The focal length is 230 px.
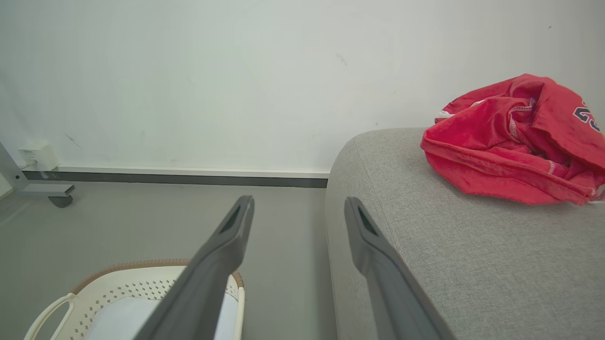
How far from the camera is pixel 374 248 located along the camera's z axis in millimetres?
82

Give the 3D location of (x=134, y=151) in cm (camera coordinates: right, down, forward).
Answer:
(-57.9, -12.5, 78.7)

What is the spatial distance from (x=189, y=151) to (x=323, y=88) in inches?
19.31

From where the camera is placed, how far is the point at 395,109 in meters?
0.686

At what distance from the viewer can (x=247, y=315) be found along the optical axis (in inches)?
19.57

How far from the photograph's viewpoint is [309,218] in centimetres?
74.1

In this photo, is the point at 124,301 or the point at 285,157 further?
the point at 285,157

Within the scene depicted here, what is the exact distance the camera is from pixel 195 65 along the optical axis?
0.626 metres

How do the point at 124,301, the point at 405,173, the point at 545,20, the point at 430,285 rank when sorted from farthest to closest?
the point at 545,20 → the point at 124,301 → the point at 405,173 → the point at 430,285

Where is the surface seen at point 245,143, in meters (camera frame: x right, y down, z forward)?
(-0.187, -0.146, 0.765)

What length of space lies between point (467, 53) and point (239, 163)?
0.741 metres

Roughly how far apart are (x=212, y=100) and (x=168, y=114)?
0.503 feet

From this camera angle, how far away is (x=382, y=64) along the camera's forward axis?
2.018ft

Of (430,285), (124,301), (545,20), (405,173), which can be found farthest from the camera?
(545,20)

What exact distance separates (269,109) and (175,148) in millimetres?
355

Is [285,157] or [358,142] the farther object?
[285,157]

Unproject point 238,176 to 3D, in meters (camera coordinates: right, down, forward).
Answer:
(-0.225, -0.041, 0.826)

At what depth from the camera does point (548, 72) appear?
0.600 meters

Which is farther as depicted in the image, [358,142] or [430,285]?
[358,142]

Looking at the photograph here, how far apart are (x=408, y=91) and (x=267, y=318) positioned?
69.2 cm

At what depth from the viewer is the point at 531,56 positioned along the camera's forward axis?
22.97 inches

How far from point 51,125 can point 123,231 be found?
0.461 m

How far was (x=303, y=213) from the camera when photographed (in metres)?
0.755
